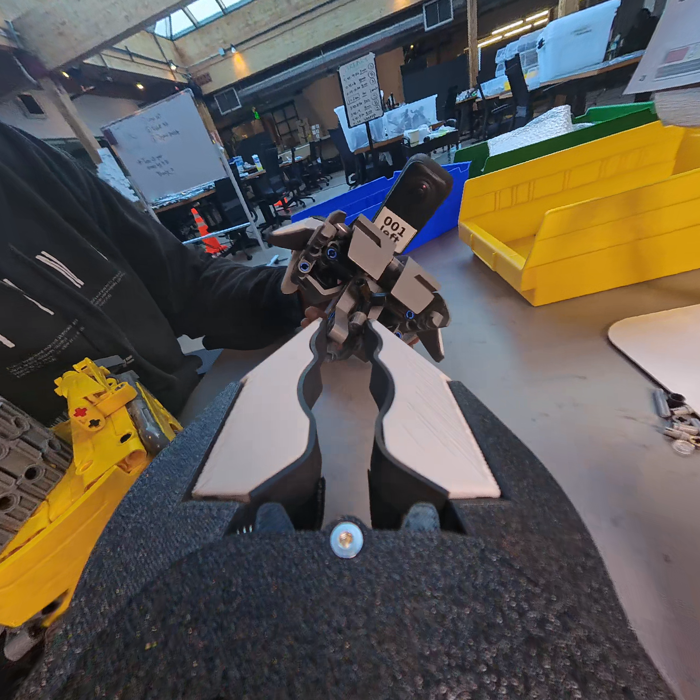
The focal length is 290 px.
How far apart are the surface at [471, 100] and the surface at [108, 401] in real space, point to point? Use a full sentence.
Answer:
Going straight from the surface at [471, 100] to the surface at [108, 401] covers 634.1 cm.
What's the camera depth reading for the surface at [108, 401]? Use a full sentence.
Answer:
The surface at [108, 401] has a depth from the camera of 14.5 cm.
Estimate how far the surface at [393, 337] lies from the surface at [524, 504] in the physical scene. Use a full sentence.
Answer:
Taking depth into account, the surface at [524, 504] and the surface at [393, 337] are 7.0 cm apart.
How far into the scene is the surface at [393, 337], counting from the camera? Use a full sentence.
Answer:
Relative to the camera, the surface at [393, 337] sits at a depth of 11.8 cm.
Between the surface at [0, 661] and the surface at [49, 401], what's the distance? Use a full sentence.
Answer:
The surface at [49, 401] lies at a distance from the surface at [0, 661] of about 17.4 cm.
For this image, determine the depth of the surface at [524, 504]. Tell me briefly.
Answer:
The surface at [524, 504] is at a depth of 6.1 cm.
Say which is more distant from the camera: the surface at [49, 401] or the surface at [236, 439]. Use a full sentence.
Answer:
Comparing how far the surface at [49, 401] and the surface at [236, 439] are from the camera, the farther is the surface at [49, 401].
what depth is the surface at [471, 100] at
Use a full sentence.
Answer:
In camera coordinates, the surface at [471, 100] has a depth of 464.3 cm.
